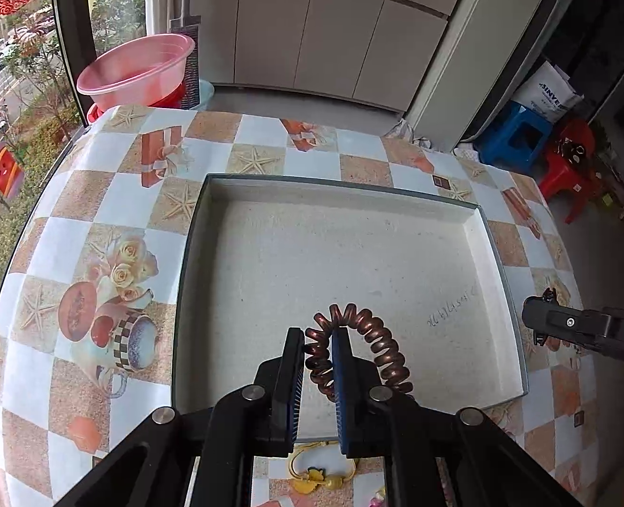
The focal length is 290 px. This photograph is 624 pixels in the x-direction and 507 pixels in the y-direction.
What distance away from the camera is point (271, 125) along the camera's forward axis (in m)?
0.344

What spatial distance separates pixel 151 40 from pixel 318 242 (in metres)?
1.018

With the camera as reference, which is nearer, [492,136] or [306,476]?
[306,476]

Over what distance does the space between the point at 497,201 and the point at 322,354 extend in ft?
1.191

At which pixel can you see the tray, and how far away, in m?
(498, 280), 0.252 m

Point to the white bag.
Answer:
[553, 91]

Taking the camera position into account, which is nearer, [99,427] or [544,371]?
[99,427]

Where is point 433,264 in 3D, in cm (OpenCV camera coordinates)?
(12.0, 1.0, 27.4)

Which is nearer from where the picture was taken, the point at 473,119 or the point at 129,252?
the point at 129,252

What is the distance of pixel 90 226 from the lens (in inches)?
8.74

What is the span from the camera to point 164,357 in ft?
0.636

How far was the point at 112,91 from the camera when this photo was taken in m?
0.551

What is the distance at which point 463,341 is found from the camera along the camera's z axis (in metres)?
0.237

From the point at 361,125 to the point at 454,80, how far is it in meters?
0.495

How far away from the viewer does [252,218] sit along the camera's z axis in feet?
0.870

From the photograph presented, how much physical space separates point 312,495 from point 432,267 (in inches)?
9.06

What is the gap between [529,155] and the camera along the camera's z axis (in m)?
1.235

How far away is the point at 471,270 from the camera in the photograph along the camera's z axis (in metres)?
0.281

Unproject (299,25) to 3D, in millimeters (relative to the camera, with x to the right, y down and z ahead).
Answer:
(-59, -946, 942)

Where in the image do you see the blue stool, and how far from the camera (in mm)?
(512, 139), 1239 mm

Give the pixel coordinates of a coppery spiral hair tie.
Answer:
(374,344)
